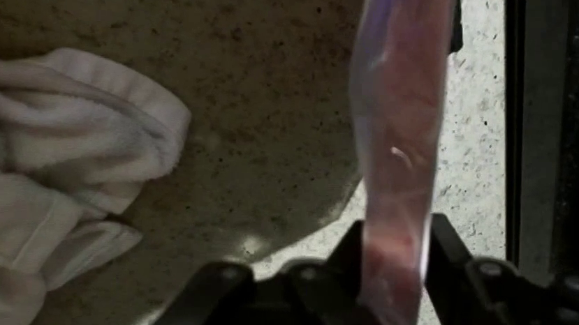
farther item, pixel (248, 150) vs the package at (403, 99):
Pixel (248, 150)
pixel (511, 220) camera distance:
16 in
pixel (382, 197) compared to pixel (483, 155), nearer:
Pixel (382, 197)
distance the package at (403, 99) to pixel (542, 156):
9 in
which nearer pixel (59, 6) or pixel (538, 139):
Pixel (59, 6)
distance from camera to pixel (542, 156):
13 in
